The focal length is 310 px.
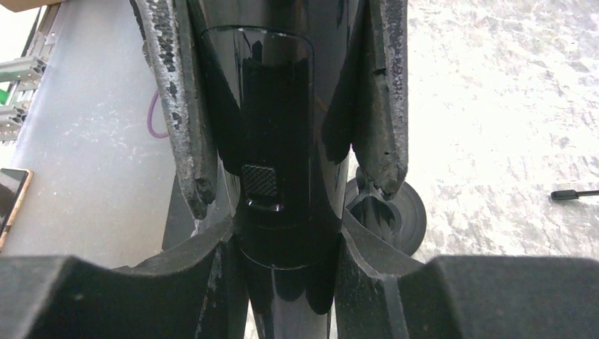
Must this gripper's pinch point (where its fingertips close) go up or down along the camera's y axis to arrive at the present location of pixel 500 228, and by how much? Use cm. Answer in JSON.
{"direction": "down", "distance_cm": 4.9}

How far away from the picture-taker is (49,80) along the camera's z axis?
63.9 centimetres

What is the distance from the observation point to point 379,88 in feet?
0.22

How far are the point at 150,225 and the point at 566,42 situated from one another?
627 mm

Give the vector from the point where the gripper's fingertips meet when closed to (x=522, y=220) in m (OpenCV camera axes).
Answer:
(0.250, 0.040, 0.191)

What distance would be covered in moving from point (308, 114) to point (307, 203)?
0.085 feet

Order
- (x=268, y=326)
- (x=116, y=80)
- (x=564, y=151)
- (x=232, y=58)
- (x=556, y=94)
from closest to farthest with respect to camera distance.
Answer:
(x=232, y=58)
(x=268, y=326)
(x=564, y=151)
(x=556, y=94)
(x=116, y=80)

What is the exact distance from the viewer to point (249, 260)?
0.10 metres

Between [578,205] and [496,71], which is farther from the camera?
[496,71]

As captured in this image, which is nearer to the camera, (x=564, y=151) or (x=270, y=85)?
(x=270, y=85)

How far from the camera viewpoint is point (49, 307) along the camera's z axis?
3.3cm

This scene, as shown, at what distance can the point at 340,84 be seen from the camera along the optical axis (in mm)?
69

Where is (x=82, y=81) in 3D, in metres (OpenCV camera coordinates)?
(-0.446, -0.174, 0.609)

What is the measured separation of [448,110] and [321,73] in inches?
15.43

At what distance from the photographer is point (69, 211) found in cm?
50.4

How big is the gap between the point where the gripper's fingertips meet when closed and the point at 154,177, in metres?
0.41

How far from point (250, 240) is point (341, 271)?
0.03 m

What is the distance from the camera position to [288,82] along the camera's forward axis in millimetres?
64

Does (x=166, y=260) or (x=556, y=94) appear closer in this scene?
(x=166, y=260)

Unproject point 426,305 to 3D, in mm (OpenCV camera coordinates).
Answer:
(16, 18, 39)

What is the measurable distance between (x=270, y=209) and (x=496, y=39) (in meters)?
0.48

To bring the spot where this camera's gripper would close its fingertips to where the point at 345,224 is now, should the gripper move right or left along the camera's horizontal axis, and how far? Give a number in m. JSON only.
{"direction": "right", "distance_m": 0.020}

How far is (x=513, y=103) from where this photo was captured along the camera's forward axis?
15.23 inches

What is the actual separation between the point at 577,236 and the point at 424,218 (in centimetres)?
15.4

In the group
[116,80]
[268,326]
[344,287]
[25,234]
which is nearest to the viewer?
[344,287]

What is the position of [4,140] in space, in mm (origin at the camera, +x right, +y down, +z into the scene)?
(-605, -56, 611)

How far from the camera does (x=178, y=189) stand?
462 mm
